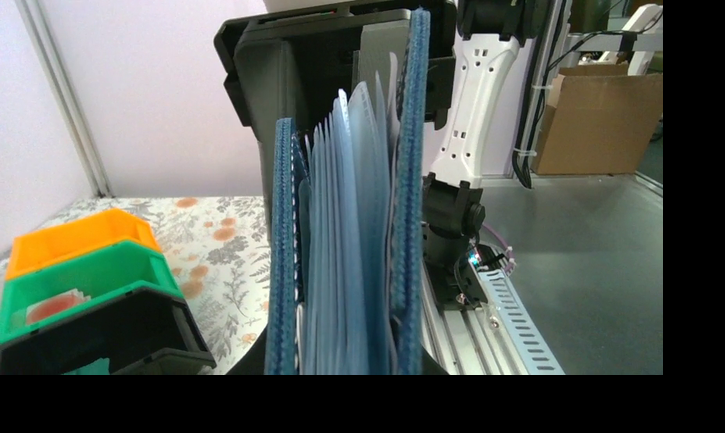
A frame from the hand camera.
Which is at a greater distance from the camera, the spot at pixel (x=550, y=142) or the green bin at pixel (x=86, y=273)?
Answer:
The spot at pixel (x=550, y=142)
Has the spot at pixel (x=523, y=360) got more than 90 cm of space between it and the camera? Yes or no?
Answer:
No
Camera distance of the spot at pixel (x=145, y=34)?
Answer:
68.7 cm
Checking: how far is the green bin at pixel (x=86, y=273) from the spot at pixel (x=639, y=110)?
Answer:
107.4 cm
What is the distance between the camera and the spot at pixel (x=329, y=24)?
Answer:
11.7 cm
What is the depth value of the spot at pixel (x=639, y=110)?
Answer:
71.9 cm
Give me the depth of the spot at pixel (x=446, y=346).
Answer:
41.2 cm
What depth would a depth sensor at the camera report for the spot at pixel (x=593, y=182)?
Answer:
77.2 cm
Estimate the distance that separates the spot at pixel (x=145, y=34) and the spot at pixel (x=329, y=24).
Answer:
73.3 cm
